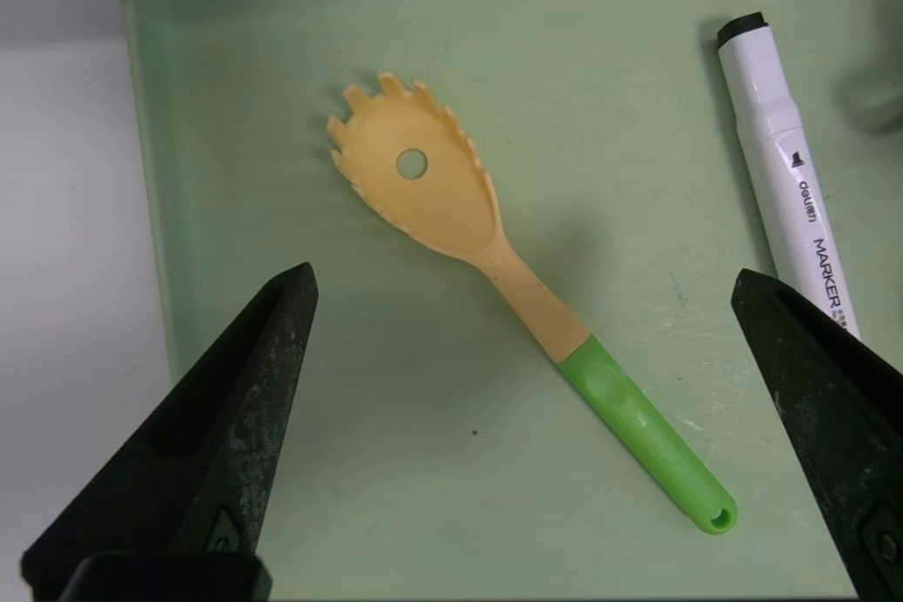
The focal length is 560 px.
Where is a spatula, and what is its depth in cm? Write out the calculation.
Location: (440, 205)
Endpoints: (352, 85), (698, 526)
Span in the image = sqrt((698 - 352)^2 + (526 - 85)^2) = 561 px
Actual span ≈ 17.4 cm
Depth = focal length * actual span / span in the image = 560 * 17.4 / 561 = 17.4 cm
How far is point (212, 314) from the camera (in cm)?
17.9
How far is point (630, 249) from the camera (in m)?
0.180
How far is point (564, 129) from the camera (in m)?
0.179
